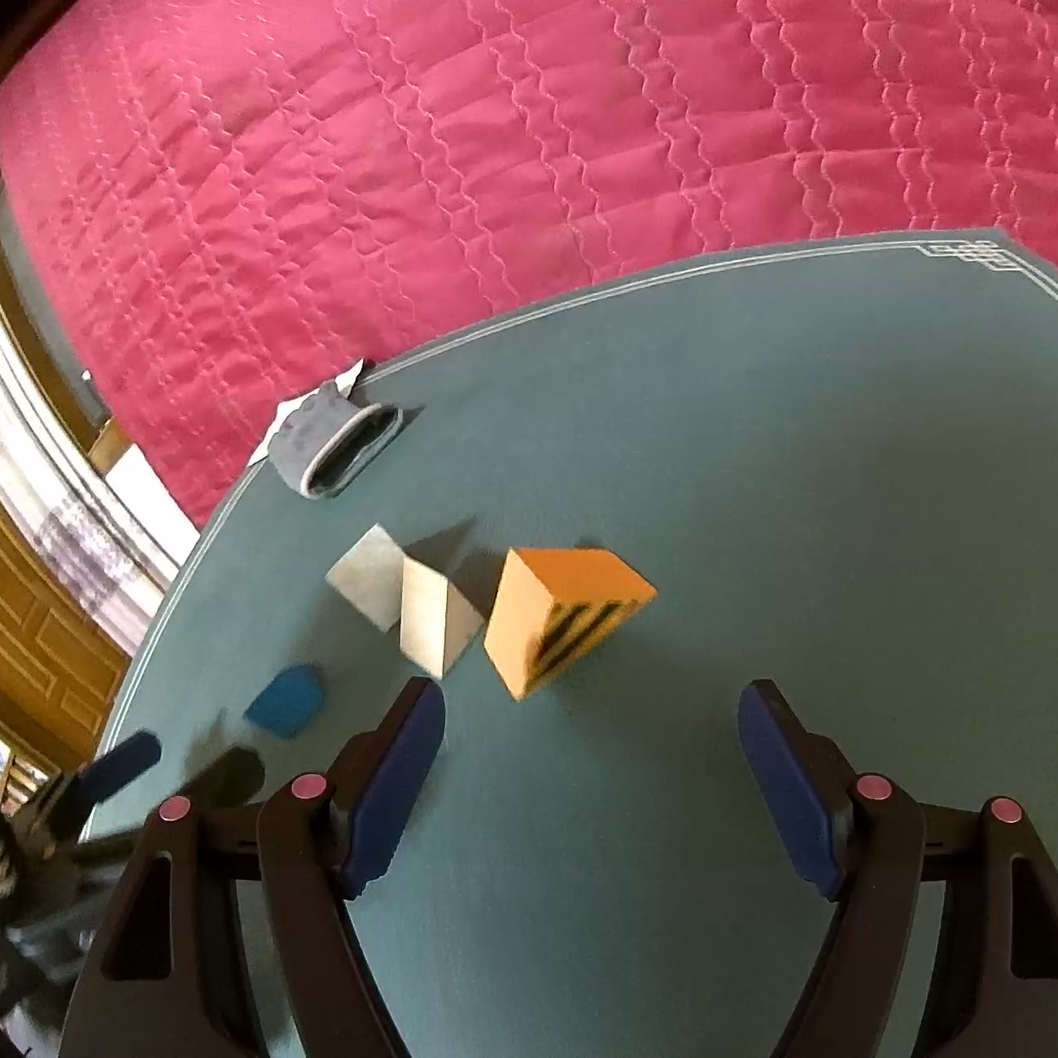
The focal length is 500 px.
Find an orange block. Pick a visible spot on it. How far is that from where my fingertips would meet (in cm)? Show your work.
Where the fingertips would meet: at (593, 689), depth: about 12.9 cm
Orange block: at (561, 601), depth: about 14.3 cm
Forward = object depth - fingertip depth = 14.3 - 12.9 = 1.4 cm
Right of the fingertips: about -0.9 cm
Down from the fingertips: about -2.2 cm
Total distance = sqrt(forward^2 + right^2 + down^2) = sqrt(1.4^2 + (-0.9)^2 + (-2.2)^2) = 2.8 cm
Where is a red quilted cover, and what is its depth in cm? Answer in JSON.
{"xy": [254, 196], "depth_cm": 33.0}
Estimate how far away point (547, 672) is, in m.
0.157
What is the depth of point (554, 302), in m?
0.393
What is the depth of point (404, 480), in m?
0.280
